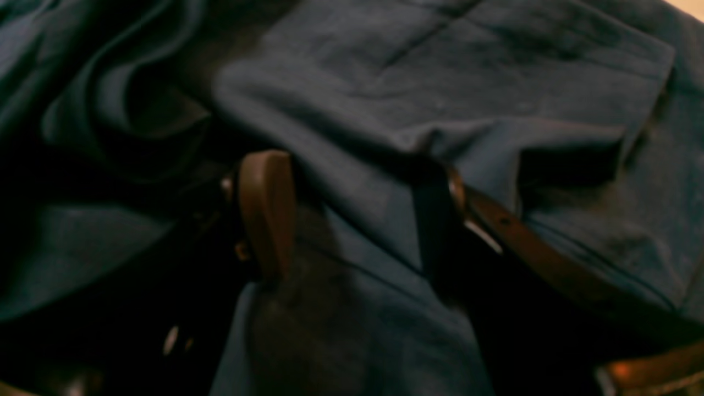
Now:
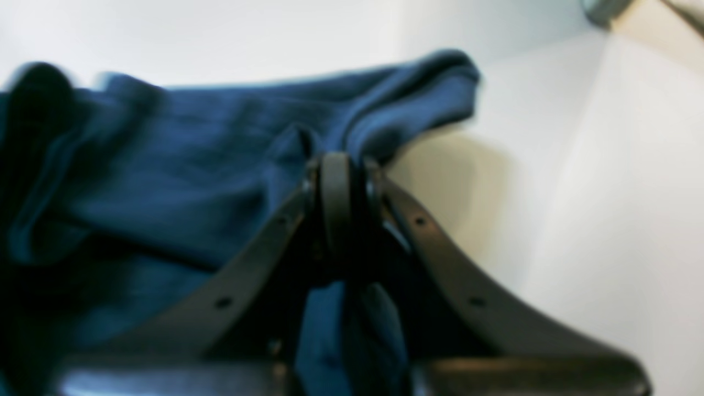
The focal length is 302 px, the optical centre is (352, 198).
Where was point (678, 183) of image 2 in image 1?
out of view
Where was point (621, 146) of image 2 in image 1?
out of view
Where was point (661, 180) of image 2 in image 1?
out of view
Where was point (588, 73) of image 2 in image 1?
out of view
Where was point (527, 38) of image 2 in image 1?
out of view
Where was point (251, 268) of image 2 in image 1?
on the gripper
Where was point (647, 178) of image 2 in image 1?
out of view
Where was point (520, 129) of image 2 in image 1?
out of view
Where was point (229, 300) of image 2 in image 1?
on the gripper
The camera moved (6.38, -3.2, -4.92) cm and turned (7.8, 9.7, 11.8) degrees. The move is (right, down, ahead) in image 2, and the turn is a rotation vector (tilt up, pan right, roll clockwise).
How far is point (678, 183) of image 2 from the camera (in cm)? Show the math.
In image 1: out of view, so can't triangulate
Estimated depth ≈ 21.8 cm
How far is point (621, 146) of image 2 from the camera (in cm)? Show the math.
In image 1: out of view, so can't triangulate
Estimated depth ≈ 22.0 cm
